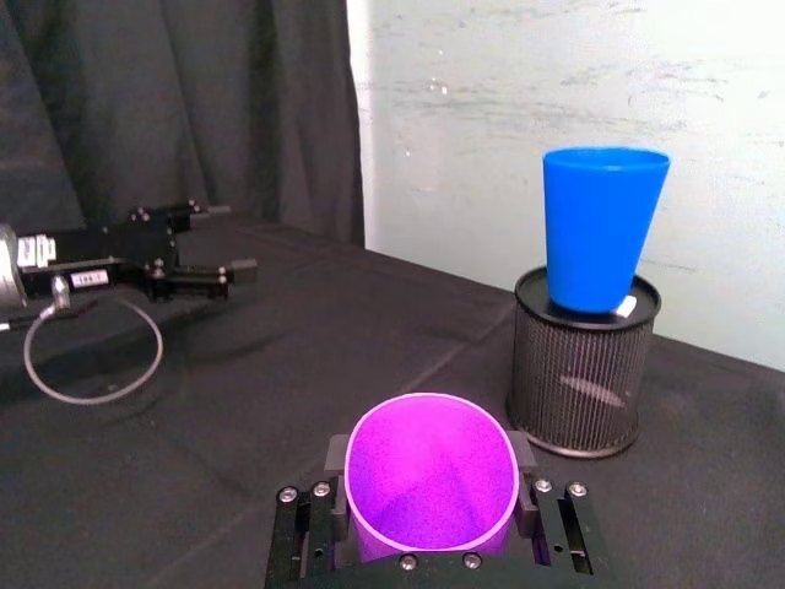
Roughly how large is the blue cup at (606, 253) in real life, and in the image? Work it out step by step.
Real size ~ 9.3 cm
Edge pixels: (606, 147), (606, 311)
Apparent size = 311 - 147 = 164 px
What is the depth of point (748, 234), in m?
0.606
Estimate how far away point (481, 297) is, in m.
0.516
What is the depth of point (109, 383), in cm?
39.4
